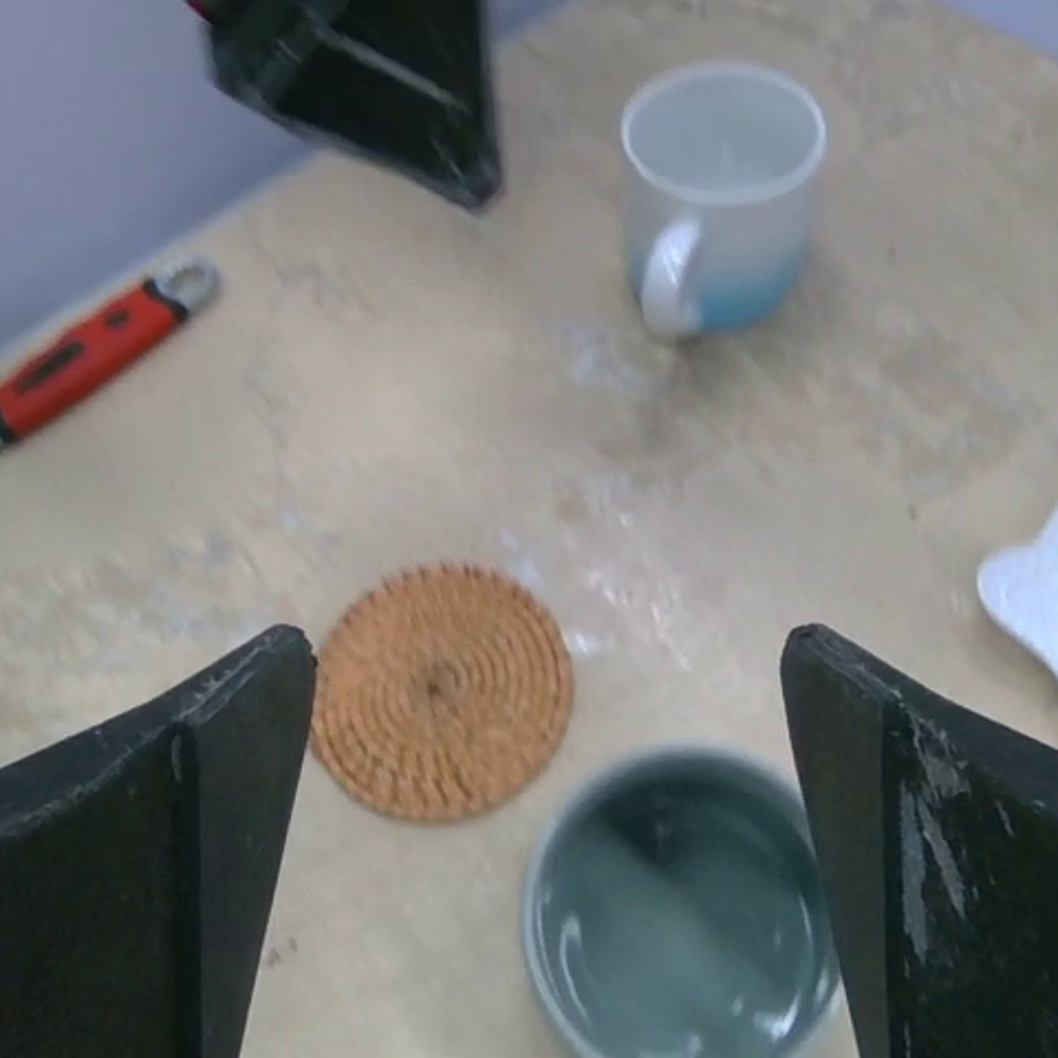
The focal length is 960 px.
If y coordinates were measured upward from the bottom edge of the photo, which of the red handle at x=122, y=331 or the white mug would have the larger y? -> the white mug
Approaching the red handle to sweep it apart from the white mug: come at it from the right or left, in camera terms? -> right
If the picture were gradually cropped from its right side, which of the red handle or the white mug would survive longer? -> the red handle
